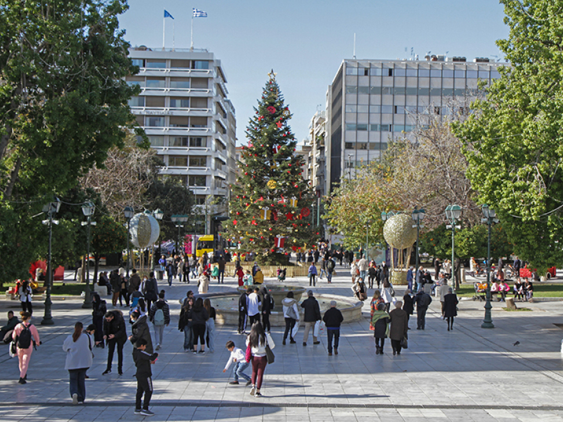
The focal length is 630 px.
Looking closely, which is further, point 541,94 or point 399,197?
point 399,197

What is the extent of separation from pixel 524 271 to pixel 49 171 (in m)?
25.5

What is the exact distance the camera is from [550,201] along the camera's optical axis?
756 inches

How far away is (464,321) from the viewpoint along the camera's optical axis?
2305 centimetres

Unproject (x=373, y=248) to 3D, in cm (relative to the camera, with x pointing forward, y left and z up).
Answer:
(5104, -742, -304)

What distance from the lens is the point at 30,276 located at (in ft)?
69.9

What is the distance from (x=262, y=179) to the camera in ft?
152

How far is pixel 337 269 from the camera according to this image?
55.2 metres

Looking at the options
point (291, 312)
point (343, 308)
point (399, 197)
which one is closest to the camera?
point (291, 312)

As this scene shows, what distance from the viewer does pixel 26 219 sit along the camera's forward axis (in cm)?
2139

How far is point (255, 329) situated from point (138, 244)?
22.8m

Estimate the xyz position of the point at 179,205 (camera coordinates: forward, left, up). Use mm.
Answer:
(61726, 9998, 533)

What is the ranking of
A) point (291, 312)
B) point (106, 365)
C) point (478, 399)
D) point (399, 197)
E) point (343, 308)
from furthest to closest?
point (399, 197)
point (343, 308)
point (291, 312)
point (106, 365)
point (478, 399)

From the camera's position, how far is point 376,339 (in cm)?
1604

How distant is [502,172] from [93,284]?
72.8 feet

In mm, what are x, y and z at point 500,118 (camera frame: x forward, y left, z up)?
(19648, -6804, 2883)

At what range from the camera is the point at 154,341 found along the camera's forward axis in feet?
57.2

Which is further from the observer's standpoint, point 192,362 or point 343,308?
point 343,308

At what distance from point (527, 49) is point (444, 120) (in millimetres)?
22699

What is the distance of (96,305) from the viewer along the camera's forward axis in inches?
641

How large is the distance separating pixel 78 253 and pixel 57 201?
1104cm

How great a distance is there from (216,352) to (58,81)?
1020cm

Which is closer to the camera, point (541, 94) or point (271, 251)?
point (541, 94)
